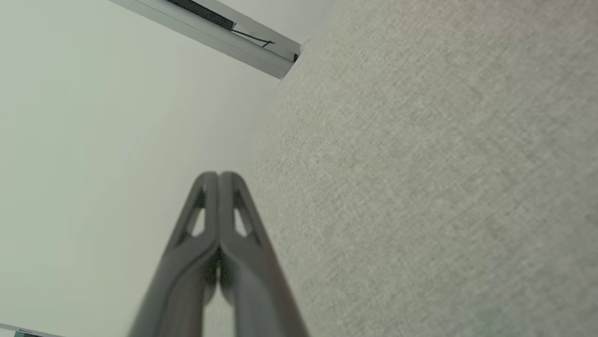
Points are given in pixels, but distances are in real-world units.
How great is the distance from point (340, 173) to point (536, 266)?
0.391 feet

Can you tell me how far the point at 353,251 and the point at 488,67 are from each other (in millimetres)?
104

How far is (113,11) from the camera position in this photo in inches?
23.44

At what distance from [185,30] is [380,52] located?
1.551 feet

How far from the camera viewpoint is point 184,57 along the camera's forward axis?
0.664 metres

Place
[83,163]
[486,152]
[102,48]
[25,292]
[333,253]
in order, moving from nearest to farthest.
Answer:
[486,152], [333,253], [102,48], [83,163], [25,292]

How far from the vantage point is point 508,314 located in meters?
0.147

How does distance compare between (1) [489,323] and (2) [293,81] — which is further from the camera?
(2) [293,81]

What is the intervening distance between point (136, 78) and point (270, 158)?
0.439 m

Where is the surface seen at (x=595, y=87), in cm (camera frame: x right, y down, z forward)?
(9.7, -2.7, 15.0)

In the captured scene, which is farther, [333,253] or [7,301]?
[7,301]

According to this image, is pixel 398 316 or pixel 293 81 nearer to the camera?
pixel 398 316

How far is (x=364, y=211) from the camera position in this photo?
218 mm

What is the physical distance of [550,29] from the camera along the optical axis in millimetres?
170

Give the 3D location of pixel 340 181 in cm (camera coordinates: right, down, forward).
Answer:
(2.3, 0.7, 24.4)

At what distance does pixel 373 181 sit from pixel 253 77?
531 millimetres

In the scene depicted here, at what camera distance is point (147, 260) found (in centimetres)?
93.5

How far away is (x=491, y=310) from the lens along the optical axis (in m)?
0.152

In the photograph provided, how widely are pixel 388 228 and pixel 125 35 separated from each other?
0.586 metres

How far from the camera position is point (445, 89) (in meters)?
0.204

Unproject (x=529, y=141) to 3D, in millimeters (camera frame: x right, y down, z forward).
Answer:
(82, -10, 161)

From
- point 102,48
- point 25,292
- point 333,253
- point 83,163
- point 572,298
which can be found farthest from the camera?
point 25,292

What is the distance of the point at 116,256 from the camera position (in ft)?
2.992
